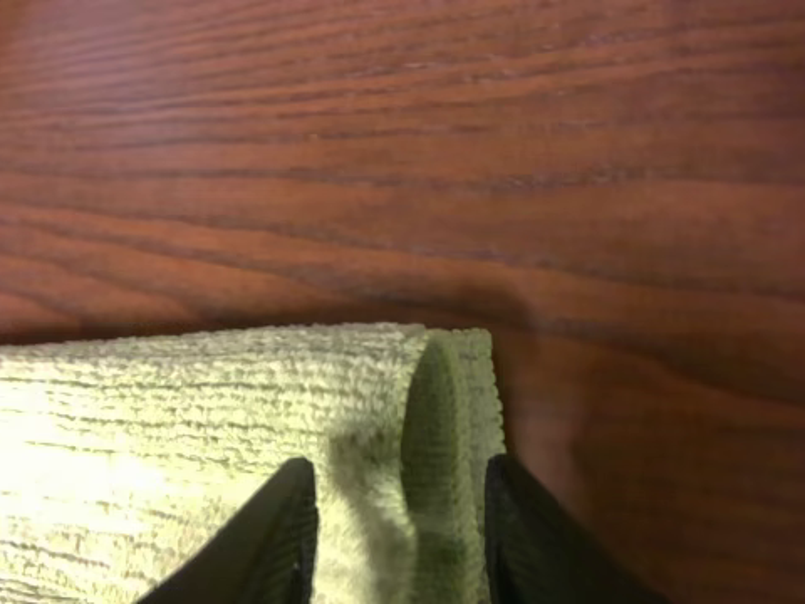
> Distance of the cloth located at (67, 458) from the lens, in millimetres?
141mm
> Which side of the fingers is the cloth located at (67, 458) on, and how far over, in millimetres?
Left by 85mm
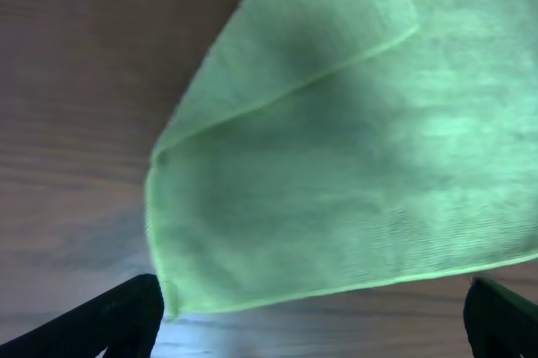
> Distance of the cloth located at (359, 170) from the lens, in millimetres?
227mm
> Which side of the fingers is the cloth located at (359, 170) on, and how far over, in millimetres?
Right by 34mm
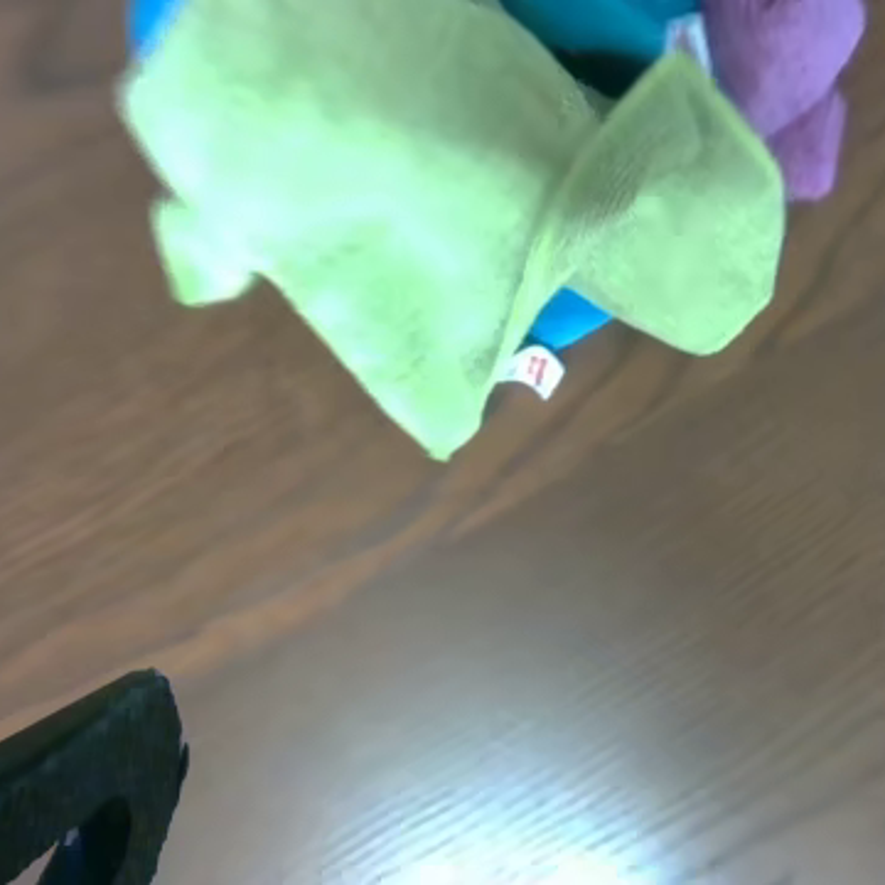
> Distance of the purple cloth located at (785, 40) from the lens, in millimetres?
240mm
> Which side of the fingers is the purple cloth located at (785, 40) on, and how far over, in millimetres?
Right by 70mm
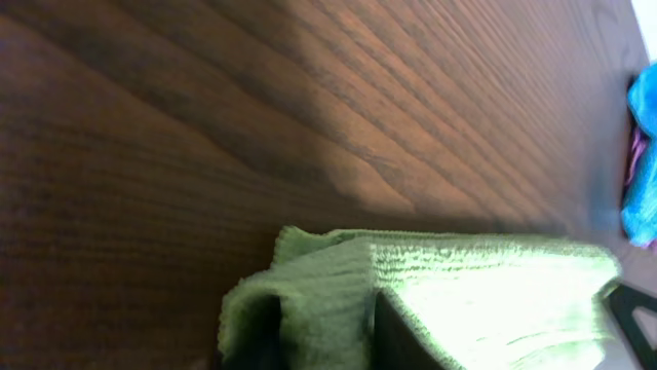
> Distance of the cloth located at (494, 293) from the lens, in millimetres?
168mm
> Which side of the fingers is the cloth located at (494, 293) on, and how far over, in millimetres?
Right by 84mm
